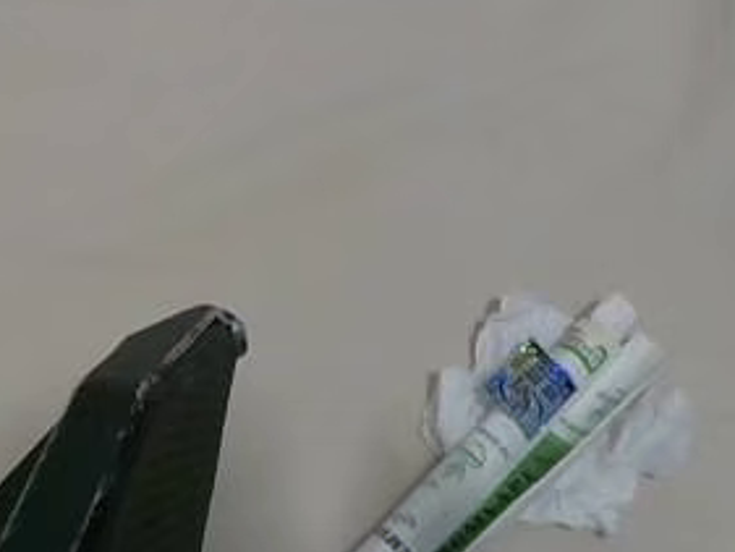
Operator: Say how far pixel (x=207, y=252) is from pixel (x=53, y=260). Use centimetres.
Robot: 5
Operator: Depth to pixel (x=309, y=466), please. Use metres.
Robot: 0.34
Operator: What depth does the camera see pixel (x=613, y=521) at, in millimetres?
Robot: 341
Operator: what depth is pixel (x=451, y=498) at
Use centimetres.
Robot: 33
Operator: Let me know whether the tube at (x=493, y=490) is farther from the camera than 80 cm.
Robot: No
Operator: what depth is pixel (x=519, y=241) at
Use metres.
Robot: 0.37
